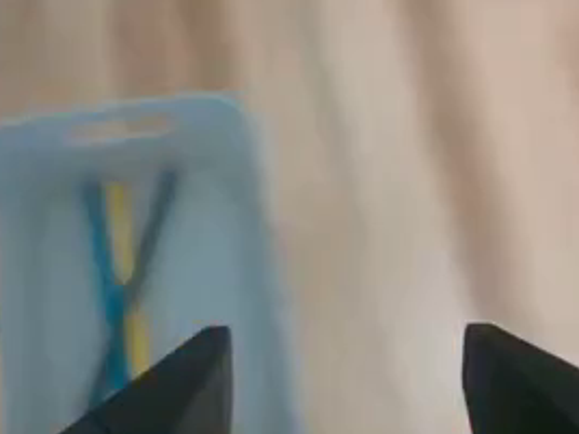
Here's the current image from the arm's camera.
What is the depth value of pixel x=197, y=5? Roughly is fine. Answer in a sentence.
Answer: The range from the camera to pixel x=197, y=5 is 42 cm.
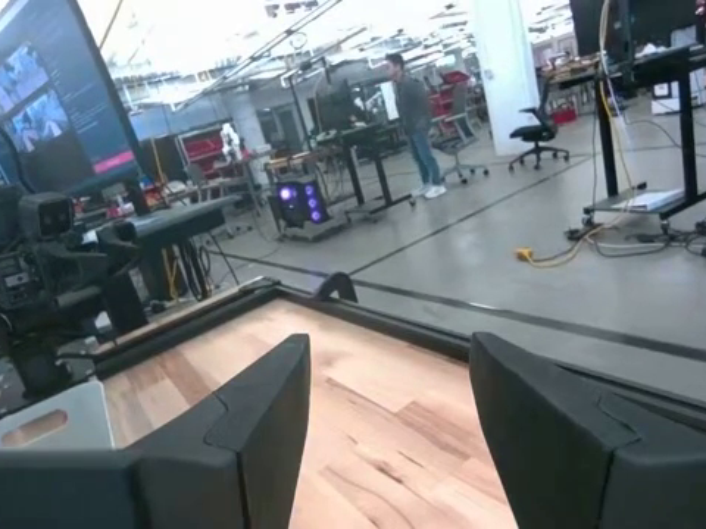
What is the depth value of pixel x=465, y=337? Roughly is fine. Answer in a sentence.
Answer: The range from the camera to pixel x=465, y=337 is 49 cm.
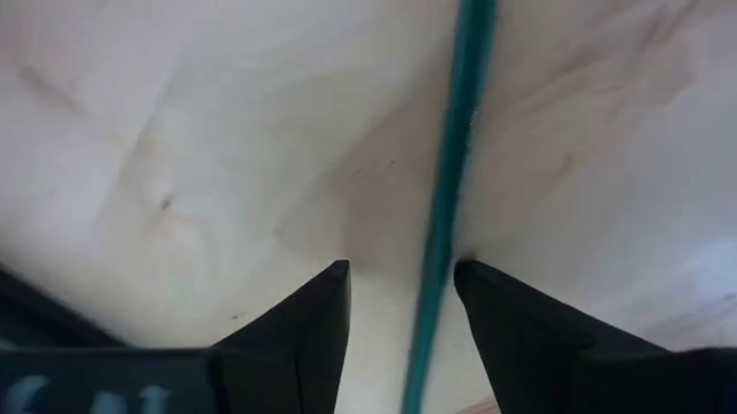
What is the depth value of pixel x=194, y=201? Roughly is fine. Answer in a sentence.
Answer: The range from the camera to pixel x=194, y=201 is 9 cm.
